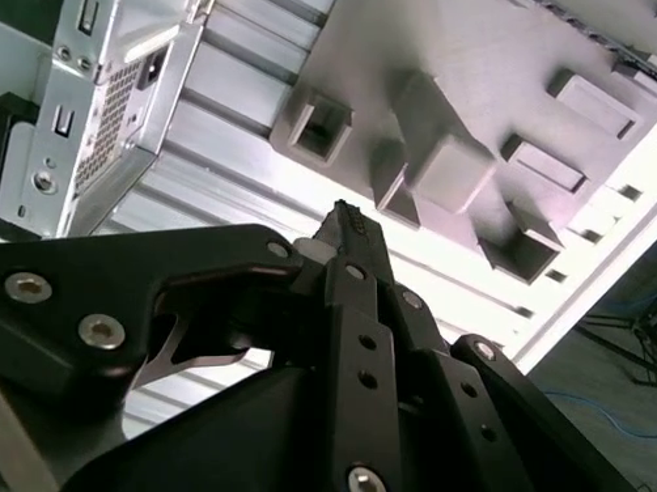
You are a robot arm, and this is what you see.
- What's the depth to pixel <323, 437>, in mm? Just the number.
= 70
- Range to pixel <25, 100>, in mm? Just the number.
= 187
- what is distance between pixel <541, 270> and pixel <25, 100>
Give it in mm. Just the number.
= 312
